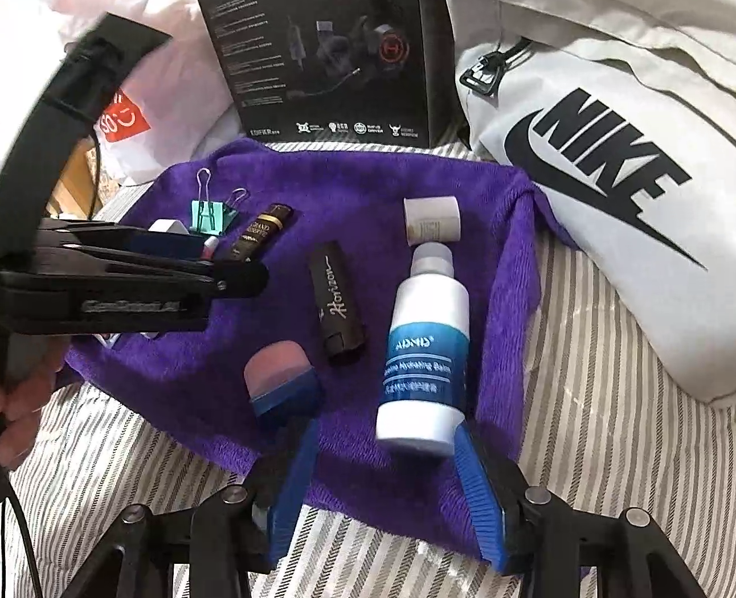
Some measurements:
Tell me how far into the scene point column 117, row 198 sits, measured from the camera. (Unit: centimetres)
38.9 centimetres.
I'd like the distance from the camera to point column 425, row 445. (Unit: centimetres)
12.1 centimetres.
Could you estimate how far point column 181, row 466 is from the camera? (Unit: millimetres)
160 millimetres.
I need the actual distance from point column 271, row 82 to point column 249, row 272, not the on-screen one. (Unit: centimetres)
23.3 centimetres.
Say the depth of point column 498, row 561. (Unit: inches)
2.2 inches.
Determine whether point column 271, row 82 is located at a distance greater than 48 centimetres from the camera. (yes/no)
No.
